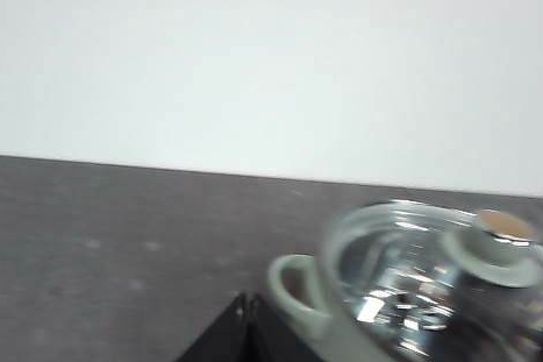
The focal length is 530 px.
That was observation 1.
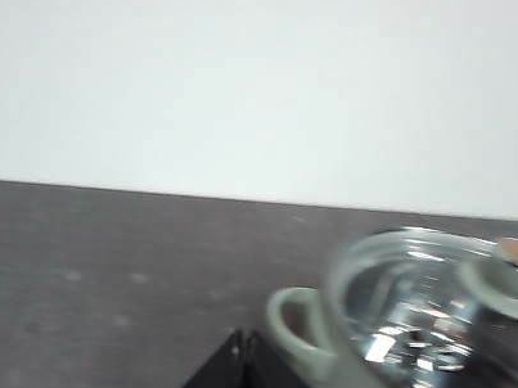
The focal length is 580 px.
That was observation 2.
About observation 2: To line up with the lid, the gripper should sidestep right.
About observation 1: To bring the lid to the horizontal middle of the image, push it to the left.
